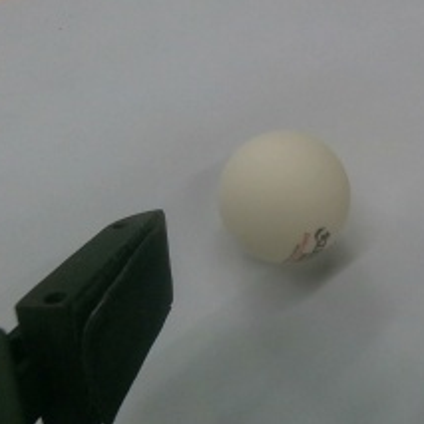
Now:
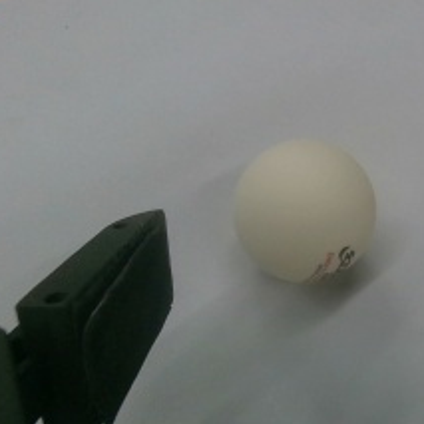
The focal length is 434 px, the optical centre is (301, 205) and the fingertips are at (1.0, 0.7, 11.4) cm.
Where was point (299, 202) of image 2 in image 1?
[278, 188]
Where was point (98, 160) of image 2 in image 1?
[93, 157]
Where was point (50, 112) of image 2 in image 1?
[45, 109]
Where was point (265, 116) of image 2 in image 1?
[252, 113]
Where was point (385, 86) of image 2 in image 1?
[368, 86]
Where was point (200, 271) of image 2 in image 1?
[189, 259]
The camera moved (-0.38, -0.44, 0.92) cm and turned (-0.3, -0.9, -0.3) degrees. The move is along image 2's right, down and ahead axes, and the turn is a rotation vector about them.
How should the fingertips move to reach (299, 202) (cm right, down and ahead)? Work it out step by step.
In image 1: (278, 188)
Lens distortion: small
With the camera's turn undone = (278, 188) rotated by (0.3, 0.9, 0.3) degrees = (285, 186)
Disparity in y = 186 − 202 = -16 px
Pixels from centre = 186 − 205 = -19 px
Depth = (focal length × move down − pixels from centre × move ahead) / disparity = (434 × (-0.44) − (-19) × 0.92) / (-16) = (-190.96 − (-17.48)) / (-16) = -173.48 / (-16) = 10.8 cm
Right of the camera = (x − centre x) × depth / focal length = (299 − 301) × 10.8 / 434 = 0.0 cm
Down from the camera = (y − centre y) × depth / focal length = (202 − 205) × 10.8 / 434 = -0.1 cm
Offset = (right, down, depth) − fingertips = (0.0, -0.1, 10.8) − (1.0, 0.7, 11.4) = (-1.0, -0.8, -0.6) cm
Is that point where the fingertips would close? yes
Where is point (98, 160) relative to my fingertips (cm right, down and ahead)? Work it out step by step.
In image 1: (93, 157)
Lens distortion: small
With the camera's turn undone = (93, 157) rotated by (0.3, 0.9, 0.3) degrees = (101, 154)
Disparity in y = 154 − 160 = -6 px, too small to triangulate
Depth by eye ≈ 15.3 cm
Right of the camera = (x − centre x) × depth / focal length = (98 − 301) × 15.3 / 434 = -7.2 cm
Down from the camera = (y − centre y) × depth / focal length = (160 − 205) × 15.3 / 434 = -1.6 cm
Offset = (right, down, depth) − fingertips = (-7.2, -1.6, 15.3) − (1.0, 0.7, 11.4) = (-8.2, -2.3, 3.9) cm
Is that point where the fingertips would close? no
